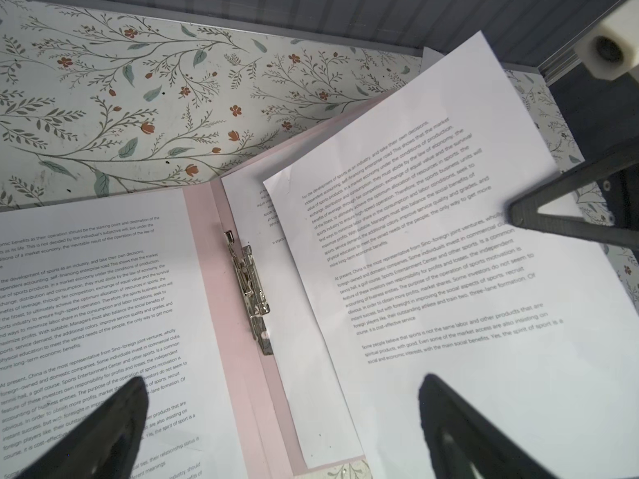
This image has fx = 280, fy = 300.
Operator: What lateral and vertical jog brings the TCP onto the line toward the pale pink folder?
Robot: That's 1.9cm left and 18.9cm down.
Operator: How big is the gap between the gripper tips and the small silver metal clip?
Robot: 21.0cm in a straight line.
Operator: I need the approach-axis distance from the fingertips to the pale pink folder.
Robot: About 11.3cm.
